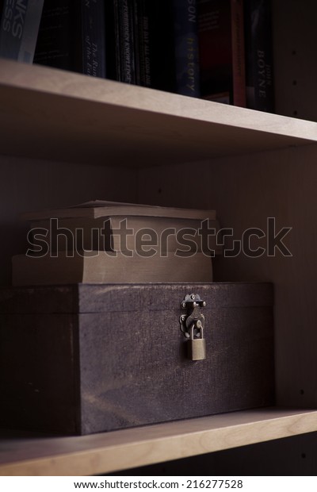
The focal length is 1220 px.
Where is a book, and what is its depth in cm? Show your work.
Location: (108, 268)
Opposite edges: (12, 270), (211, 268)
Span in the image = sqrt((211 - 12)^2 + (270 - 268)^2) = 199 px
Physical span: about 22.5 cm
Depth = focal length * physical span / span in the image = 1220 * 22.5 / 199 = 137.9 cm
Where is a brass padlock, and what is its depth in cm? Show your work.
Location: (196, 343)
Opposite edges: (196, 359), (197, 320)
Span in the image = sqrt((197 - 196)^2 + (359 - 320)^2) = 39 px
Physical span: about 4.4 cm
Depth = focal length * physical span / span in the image = 1220 * 4.4 / 39 = 137.6 cm
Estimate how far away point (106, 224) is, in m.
1.359
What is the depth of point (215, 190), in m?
1.524
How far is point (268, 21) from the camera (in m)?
1.518
